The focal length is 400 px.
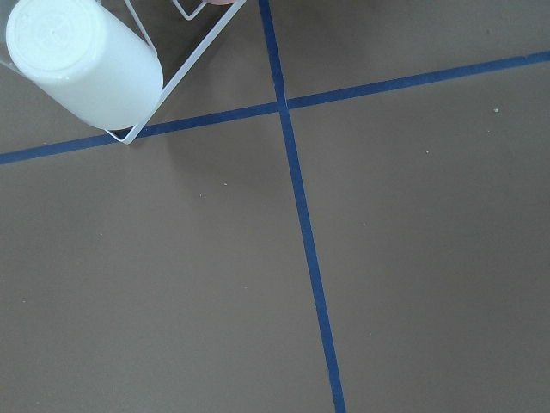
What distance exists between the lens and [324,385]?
37.4cm

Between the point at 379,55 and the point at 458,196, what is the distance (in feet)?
0.50

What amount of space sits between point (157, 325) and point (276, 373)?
0.12m

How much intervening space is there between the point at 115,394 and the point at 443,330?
315 mm

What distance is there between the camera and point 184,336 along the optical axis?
14.87 inches

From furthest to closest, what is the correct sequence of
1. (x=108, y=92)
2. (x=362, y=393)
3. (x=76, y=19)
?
1. (x=362, y=393)
2. (x=108, y=92)
3. (x=76, y=19)

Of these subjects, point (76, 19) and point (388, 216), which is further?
point (388, 216)

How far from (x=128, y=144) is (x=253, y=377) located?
25.1cm

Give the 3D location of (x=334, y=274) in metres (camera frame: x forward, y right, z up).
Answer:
(0.377, 0.056, -0.061)

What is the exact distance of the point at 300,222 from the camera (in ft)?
1.24

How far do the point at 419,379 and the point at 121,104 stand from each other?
1.139 ft

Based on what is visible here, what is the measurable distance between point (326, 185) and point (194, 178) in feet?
0.41

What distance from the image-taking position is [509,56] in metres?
0.38

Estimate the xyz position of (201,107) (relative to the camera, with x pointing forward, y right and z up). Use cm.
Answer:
(38.4, -7.1, 9.8)

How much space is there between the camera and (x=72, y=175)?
384 millimetres

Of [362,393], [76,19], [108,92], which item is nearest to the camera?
[76,19]

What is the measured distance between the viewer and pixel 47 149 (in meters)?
0.39

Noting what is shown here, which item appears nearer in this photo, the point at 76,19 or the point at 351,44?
the point at 76,19

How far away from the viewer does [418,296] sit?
1.232 ft

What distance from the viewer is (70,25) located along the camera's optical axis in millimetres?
219

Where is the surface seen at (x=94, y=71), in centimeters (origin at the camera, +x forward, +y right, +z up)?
(22.5, -10.2, 7.7)

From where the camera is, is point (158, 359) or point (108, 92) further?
point (158, 359)

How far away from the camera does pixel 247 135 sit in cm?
38.2
